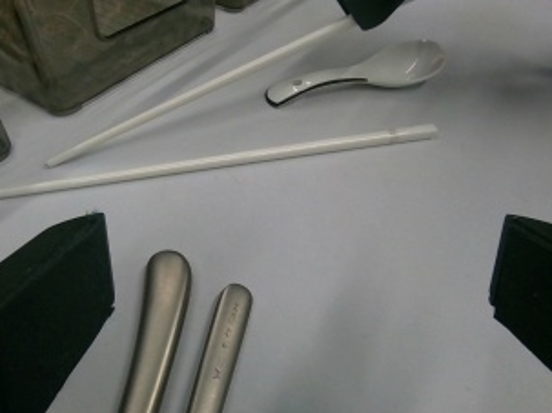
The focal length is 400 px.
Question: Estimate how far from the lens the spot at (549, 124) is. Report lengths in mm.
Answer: The depth is 277 mm.

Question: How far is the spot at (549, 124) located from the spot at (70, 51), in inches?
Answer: Best guess: 12.1 in.

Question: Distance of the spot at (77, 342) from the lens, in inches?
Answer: 3.0 in or so.

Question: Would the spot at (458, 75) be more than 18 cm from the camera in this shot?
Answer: Yes

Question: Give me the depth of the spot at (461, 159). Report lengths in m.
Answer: Looks like 0.240 m.

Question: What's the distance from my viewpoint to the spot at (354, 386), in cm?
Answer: Roughly 14.4 cm.

